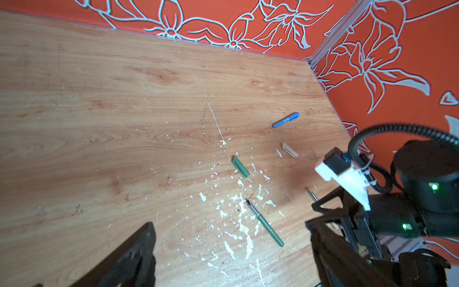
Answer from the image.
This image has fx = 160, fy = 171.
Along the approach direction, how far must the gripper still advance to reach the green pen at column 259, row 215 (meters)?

0.198 m.

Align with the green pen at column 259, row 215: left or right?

Right.

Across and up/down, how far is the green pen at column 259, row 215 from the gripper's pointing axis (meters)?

Right by 0.063 m, down by 0.232 m.

